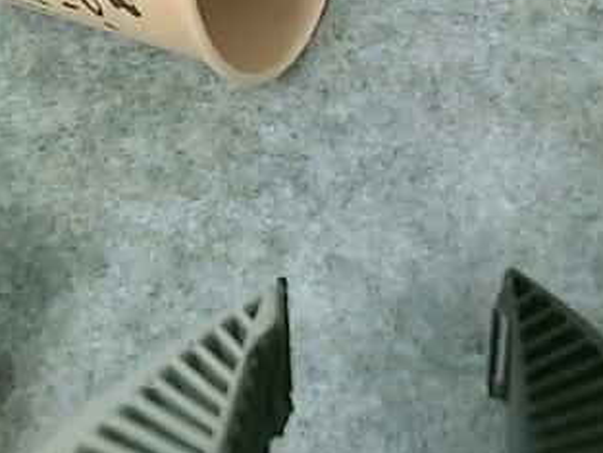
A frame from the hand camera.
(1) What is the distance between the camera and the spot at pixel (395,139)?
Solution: about 0.191 m
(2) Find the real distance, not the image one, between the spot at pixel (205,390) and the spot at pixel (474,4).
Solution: about 0.126 m
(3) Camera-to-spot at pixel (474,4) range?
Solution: about 0.197 m
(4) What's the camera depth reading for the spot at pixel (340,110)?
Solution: about 0.195 m
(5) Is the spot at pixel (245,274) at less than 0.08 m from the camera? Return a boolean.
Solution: false
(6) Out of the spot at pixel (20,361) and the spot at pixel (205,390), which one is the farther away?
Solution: the spot at pixel (20,361)
